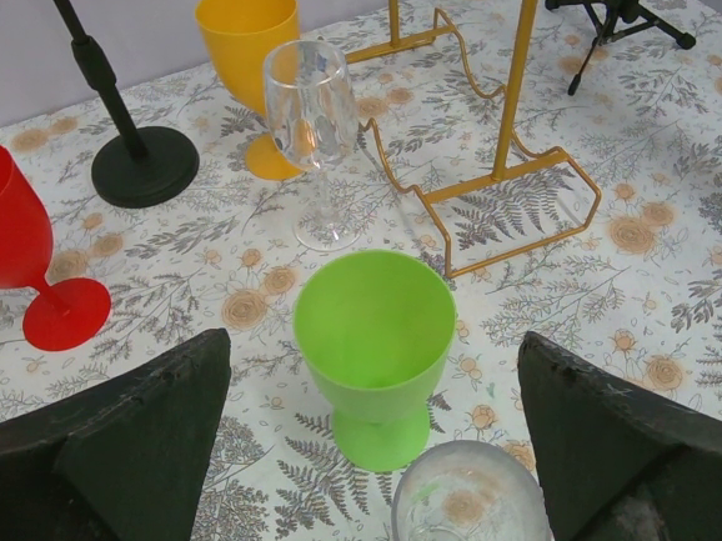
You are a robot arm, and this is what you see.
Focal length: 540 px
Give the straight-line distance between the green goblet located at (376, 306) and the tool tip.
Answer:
around 7.1 in
